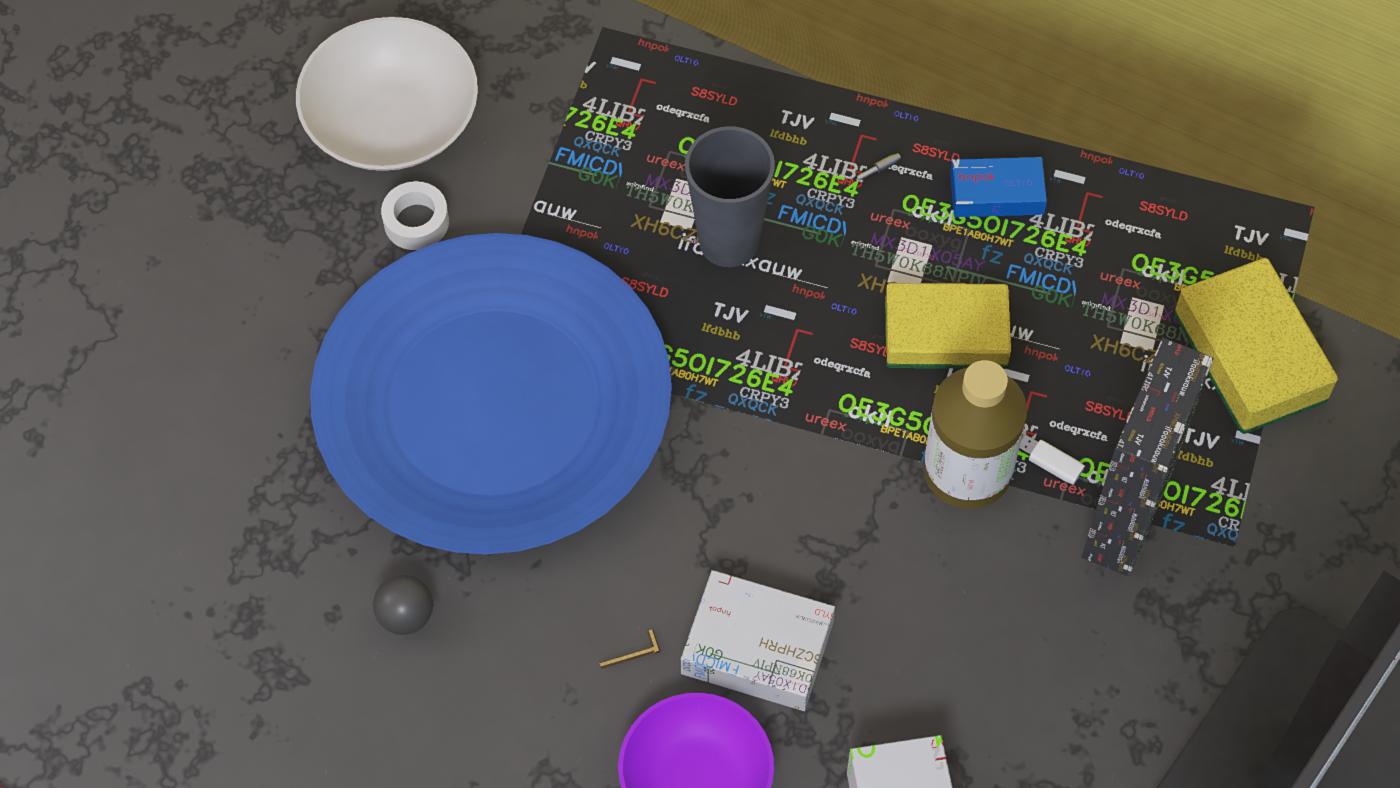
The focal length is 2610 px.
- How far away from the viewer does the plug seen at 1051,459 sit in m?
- 1.92 m
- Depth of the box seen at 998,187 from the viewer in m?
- 2.02 m
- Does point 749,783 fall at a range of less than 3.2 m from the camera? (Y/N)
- Y
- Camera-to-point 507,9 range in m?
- 2.12 m
